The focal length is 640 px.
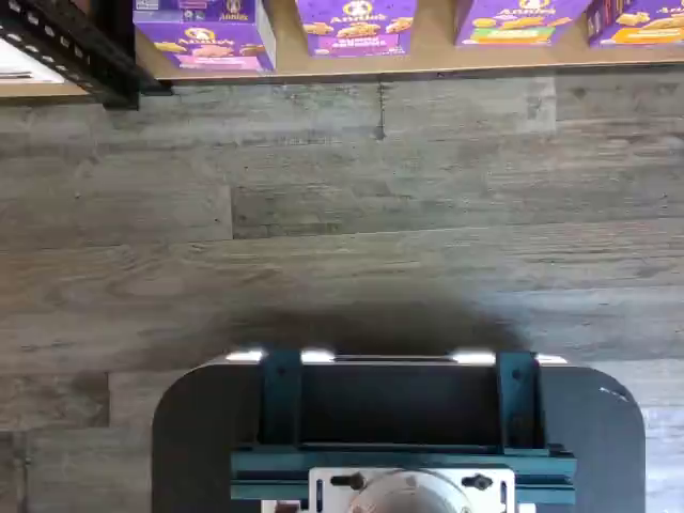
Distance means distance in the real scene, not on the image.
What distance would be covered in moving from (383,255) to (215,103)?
35.1 centimetres

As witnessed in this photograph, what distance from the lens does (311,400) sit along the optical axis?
2.197ft

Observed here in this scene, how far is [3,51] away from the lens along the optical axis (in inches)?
30.34

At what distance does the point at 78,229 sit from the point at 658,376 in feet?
2.989

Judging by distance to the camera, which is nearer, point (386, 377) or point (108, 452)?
point (386, 377)

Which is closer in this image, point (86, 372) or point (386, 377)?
point (386, 377)

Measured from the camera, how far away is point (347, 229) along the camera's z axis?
989 millimetres

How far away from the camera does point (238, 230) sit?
99.4 centimetres

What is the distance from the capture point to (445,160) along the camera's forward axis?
0.988 meters

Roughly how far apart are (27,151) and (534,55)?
77.6cm

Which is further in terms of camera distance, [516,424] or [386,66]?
[386,66]

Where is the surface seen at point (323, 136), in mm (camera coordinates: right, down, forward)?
(-43, -203, 993)

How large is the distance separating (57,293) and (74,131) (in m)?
0.250

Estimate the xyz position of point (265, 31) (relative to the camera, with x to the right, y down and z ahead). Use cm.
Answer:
(-10.7, -29.6, 81.1)

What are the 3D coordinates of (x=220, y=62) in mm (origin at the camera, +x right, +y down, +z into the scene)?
(-175, -275, 867)

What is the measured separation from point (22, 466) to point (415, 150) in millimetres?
776

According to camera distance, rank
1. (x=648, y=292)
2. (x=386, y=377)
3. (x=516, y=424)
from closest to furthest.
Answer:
1. (x=516, y=424)
2. (x=386, y=377)
3. (x=648, y=292)

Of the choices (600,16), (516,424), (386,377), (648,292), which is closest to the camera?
(516,424)

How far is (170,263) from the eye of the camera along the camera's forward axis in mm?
997

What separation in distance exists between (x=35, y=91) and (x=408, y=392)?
69.1 cm

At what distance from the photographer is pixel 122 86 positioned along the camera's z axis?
0.937m

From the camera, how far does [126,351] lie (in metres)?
0.997

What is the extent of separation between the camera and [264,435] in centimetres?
63.1
